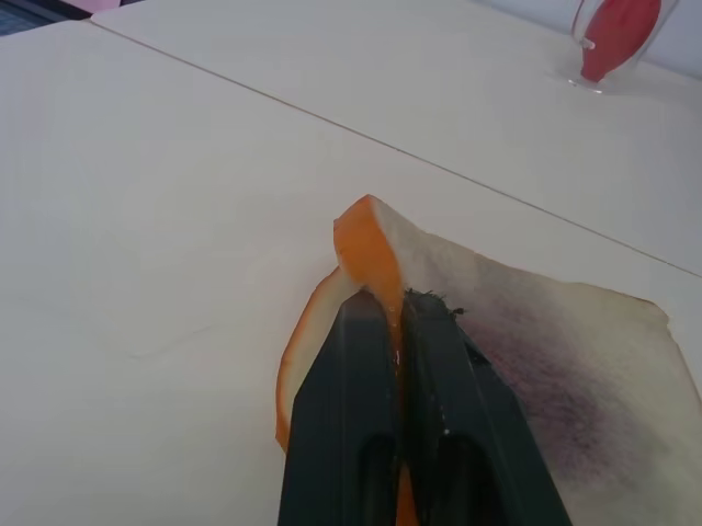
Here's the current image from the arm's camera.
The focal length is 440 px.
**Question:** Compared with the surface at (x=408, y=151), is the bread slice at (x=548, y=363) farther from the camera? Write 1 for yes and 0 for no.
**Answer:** 0

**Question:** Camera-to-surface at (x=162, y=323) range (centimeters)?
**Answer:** About 13.3 cm.

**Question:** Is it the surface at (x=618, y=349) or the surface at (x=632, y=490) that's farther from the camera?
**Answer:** The surface at (x=618, y=349).

